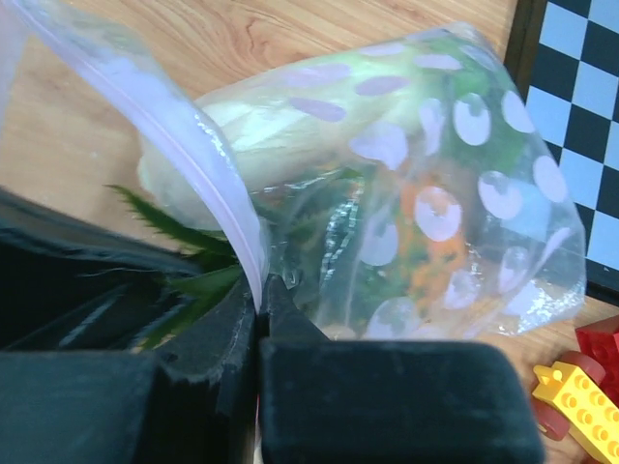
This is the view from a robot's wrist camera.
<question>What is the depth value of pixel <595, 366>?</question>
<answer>30.6 centimeters.</answer>
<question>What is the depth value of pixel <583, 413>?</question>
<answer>29.2 centimeters.</answer>
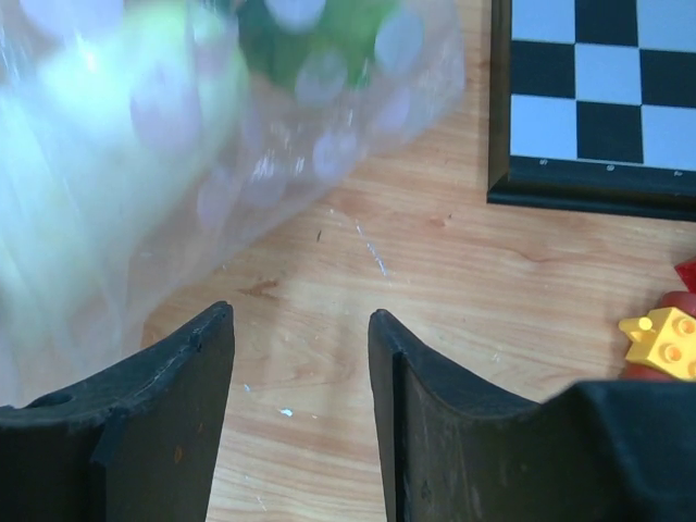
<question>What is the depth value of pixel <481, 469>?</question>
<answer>5.5 centimeters.</answer>
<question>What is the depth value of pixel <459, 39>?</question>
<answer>31.0 centimeters.</answer>
